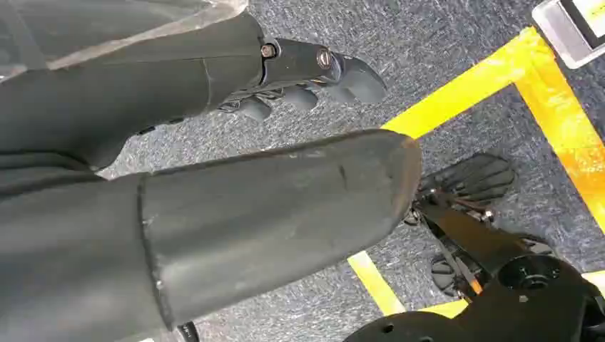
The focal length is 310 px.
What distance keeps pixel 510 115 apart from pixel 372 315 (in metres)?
0.56

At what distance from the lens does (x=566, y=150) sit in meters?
0.49

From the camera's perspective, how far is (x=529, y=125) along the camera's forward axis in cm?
50.2

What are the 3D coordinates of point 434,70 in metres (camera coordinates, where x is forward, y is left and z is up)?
(0.535, -0.221, 0.181)

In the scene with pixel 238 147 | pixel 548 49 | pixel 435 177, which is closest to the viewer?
pixel 548 49

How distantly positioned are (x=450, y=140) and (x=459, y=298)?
13.67 inches

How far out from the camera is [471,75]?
1.684 ft

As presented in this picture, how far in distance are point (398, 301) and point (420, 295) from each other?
57 millimetres

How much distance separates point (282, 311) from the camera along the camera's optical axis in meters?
0.91

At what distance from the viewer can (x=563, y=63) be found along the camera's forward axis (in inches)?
18.01

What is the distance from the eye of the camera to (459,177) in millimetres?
564

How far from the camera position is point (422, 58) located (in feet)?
1.76

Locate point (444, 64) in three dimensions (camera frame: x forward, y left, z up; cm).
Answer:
(52.5, -23.6, 18.8)

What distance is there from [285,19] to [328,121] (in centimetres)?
22.4

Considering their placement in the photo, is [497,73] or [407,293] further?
[407,293]

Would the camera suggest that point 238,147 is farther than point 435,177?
Yes

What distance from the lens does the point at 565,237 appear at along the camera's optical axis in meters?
0.54

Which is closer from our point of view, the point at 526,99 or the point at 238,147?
the point at 526,99

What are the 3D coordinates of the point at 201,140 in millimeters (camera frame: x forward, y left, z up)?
(824, 288, 87)

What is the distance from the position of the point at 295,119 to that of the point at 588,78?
0.51m

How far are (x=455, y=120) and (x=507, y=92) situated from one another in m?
0.09

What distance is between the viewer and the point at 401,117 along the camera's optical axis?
58.6 centimetres

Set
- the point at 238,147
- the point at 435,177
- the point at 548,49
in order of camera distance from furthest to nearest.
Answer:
the point at 238,147 → the point at 435,177 → the point at 548,49
